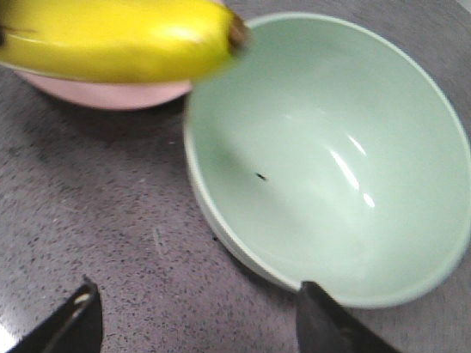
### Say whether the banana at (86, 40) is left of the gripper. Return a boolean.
true

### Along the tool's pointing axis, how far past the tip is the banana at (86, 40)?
4.6 in

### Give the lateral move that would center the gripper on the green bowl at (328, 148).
right 4.5 in

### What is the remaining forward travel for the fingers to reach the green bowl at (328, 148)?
10.0 in

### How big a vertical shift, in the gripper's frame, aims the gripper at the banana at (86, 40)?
up 2.8 in

